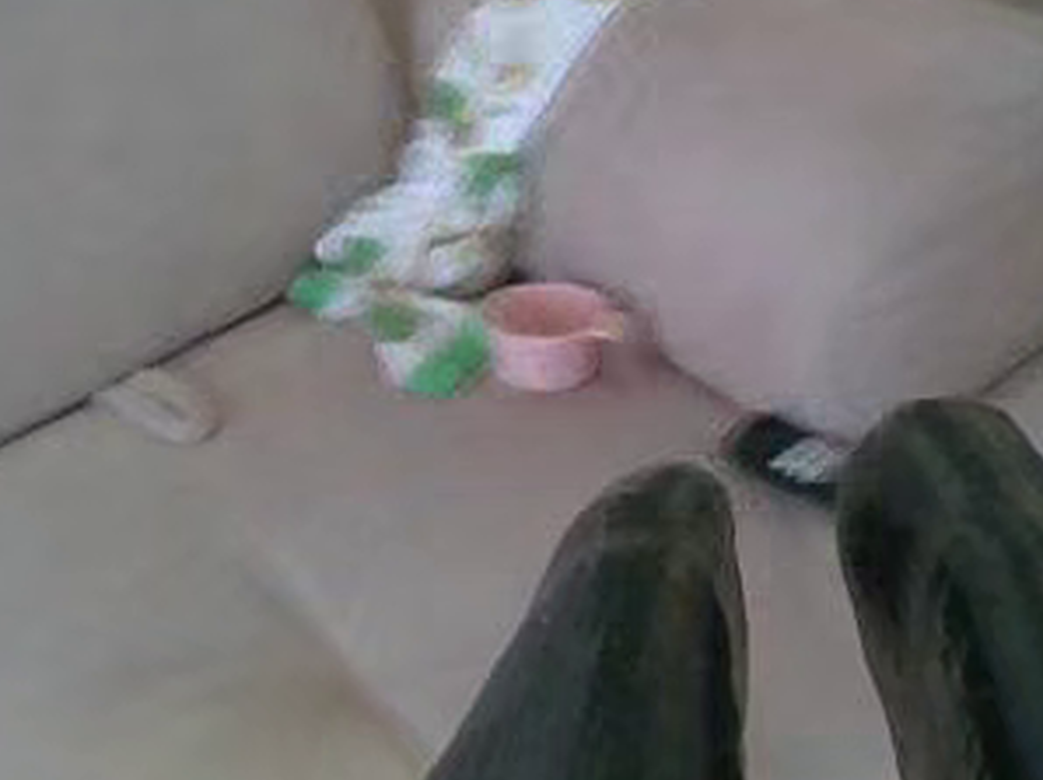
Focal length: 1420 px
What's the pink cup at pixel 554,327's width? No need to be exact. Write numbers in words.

Three inches.

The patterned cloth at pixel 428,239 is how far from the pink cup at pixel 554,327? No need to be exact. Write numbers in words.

Five inches.

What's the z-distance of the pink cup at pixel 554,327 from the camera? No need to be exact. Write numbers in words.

Thirty-four inches.

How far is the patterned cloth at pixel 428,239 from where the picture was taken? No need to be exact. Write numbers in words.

Thirty-seven inches.

